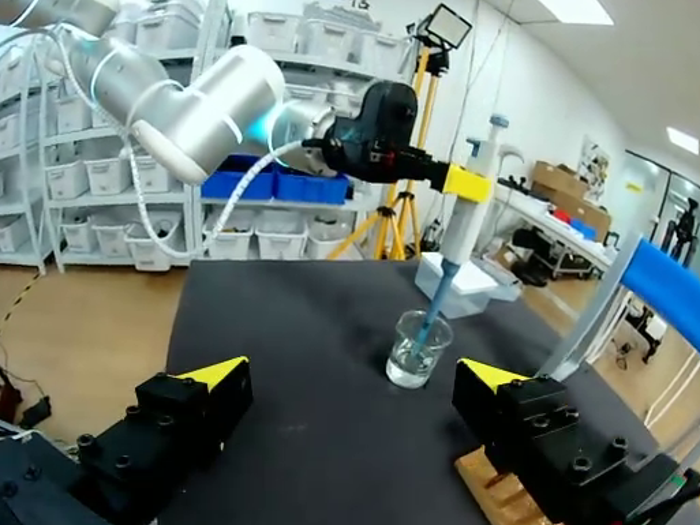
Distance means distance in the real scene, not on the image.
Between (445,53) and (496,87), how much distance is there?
46.05 inches

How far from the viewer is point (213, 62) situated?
1.112 m

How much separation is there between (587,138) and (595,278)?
207.5 cm

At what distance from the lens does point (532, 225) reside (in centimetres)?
287.9

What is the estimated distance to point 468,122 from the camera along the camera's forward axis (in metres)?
2.276

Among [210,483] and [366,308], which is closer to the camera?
[210,483]

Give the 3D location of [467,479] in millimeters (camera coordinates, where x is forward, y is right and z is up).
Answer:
(216, 119, -224)

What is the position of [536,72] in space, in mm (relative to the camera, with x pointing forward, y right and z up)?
(2160, 2057, 2102)

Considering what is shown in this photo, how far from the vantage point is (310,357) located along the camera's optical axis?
0.359 m

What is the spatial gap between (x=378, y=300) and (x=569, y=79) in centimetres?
405.1

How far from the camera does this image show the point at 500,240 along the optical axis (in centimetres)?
258.0

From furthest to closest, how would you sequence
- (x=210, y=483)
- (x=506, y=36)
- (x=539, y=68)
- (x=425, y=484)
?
(x=539, y=68) > (x=506, y=36) > (x=425, y=484) > (x=210, y=483)

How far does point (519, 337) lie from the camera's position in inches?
17.97

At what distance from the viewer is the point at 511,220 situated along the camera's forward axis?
9.453ft

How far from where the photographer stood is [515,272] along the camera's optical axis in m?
1.842

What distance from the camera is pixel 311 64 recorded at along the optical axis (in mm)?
1302

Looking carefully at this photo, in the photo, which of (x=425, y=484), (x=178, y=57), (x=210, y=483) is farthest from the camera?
(x=178, y=57)

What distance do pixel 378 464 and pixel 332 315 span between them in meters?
0.244

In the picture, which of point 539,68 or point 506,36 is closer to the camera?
point 506,36

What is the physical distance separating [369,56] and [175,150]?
1.557 metres

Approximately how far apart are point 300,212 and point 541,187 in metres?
2.745

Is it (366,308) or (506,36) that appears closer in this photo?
(366,308)

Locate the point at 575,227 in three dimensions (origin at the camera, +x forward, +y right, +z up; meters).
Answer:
(1.606, 1.626, 0.255)
